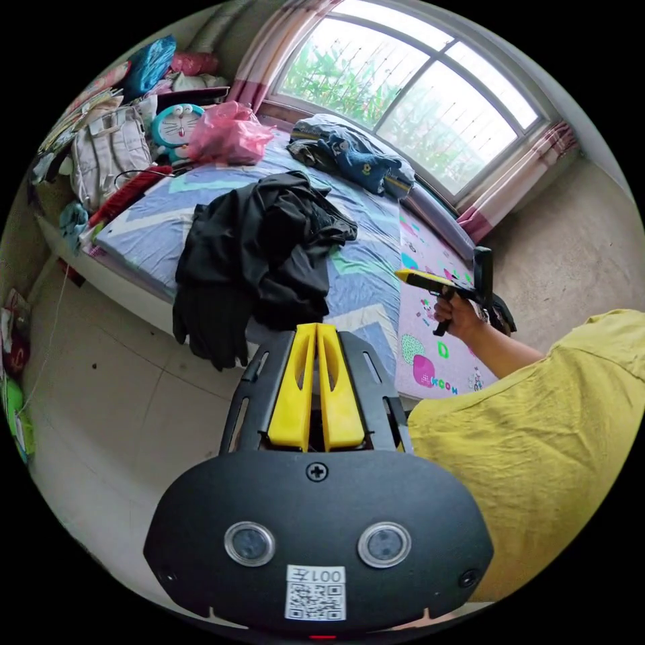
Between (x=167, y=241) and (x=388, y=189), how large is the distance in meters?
1.613

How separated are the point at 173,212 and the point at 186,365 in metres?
0.858

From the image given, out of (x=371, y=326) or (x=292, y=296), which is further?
(x=371, y=326)

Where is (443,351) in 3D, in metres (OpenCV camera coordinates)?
(0.599, 0.116, 0.847)

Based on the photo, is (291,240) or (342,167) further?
(342,167)

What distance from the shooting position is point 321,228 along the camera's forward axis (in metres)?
0.623

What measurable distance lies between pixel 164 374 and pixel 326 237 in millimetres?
1151

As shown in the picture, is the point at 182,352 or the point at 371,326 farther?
the point at 182,352

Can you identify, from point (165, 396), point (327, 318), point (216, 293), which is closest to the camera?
point (216, 293)

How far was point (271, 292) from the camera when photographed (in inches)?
17.00

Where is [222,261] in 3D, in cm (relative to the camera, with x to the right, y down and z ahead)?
(-24.6, -16.0, 39.8)

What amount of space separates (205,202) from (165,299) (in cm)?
39.9

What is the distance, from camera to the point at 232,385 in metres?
1.040

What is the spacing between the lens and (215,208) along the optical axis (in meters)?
0.439

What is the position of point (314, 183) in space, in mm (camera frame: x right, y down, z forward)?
(-56, -811, 880)

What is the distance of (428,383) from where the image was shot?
0.711 meters

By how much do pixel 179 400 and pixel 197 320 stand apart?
0.805 metres

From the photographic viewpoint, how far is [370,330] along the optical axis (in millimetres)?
603

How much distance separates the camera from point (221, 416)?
37.04 inches

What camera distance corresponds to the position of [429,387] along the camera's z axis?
0.702 meters

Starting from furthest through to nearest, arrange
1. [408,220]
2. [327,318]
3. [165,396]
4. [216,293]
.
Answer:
[408,220], [165,396], [327,318], [216,293]

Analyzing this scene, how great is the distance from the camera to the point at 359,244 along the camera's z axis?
2.587 ft

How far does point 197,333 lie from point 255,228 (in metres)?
0.320
